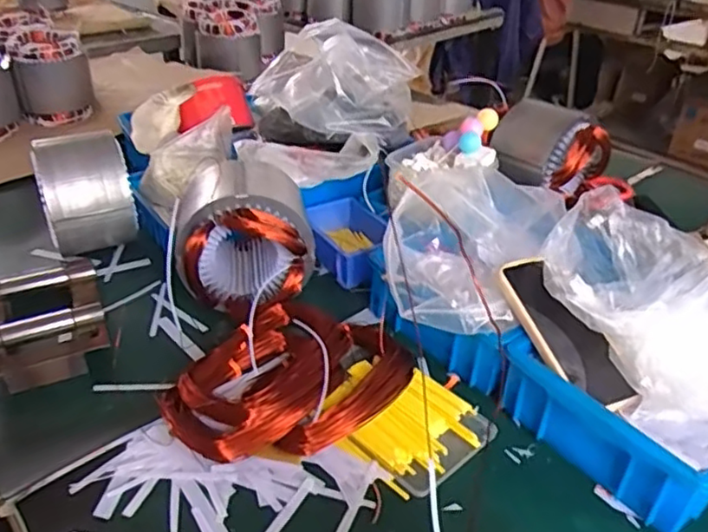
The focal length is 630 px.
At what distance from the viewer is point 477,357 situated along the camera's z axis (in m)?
0.670

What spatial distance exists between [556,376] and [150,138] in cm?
71.2

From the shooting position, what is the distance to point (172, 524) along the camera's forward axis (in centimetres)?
52.6

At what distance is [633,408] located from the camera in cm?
59.6

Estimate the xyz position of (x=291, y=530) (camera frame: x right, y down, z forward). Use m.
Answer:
(-0.053, 0.222, 0.528)

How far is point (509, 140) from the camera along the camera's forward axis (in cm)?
101.2

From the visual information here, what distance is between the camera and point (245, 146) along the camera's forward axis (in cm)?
87.6

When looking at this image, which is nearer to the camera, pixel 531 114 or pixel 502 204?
pixel 502 204

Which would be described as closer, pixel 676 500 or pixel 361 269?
pixel 676 500

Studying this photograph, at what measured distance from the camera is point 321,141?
96.6 centimetres

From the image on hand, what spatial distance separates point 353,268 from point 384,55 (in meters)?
0.375

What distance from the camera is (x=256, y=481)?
56.7 centimetres

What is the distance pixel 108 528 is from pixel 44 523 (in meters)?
0.058

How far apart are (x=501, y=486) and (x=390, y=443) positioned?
106mm

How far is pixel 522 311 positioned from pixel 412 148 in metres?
0.371

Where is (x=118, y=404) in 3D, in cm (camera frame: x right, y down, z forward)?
(-23.8, 14.0, 62.6)

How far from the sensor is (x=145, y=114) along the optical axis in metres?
0.984

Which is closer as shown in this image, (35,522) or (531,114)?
(35,522)

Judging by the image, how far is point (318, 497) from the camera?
55.5 cm

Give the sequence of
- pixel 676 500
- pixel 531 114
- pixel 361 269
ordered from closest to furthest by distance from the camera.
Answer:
pixel 676 500, pixel 361 269, pixel 531 114

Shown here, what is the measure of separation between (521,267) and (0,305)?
0.596 m

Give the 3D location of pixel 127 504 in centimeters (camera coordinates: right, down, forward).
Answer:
(-19.5, 20.5, 53.4)

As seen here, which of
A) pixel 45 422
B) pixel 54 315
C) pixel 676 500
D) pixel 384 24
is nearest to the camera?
pixel 676 500
